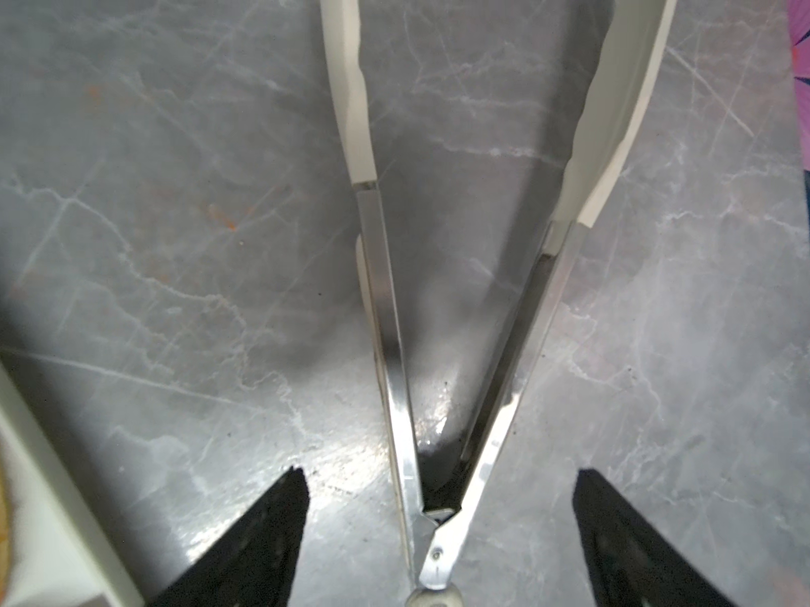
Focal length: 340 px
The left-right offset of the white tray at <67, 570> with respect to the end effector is 12.1 cm to the left.
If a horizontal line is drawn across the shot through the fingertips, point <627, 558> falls below it.
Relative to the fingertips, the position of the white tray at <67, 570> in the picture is lower.
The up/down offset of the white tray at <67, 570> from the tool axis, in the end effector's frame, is 3.9 cm down.
